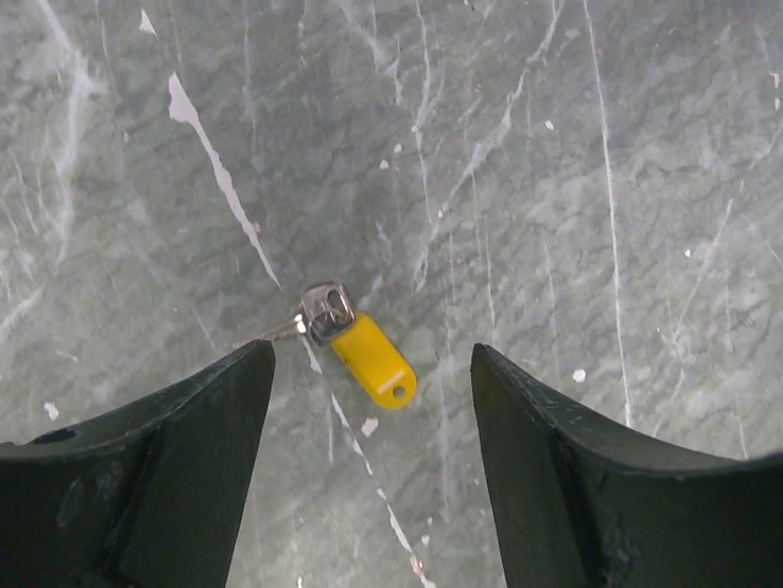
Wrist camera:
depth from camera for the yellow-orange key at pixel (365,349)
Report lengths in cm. 21.3 cm
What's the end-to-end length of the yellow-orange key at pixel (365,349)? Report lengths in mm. 42 mm
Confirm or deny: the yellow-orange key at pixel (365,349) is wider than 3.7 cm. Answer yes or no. no
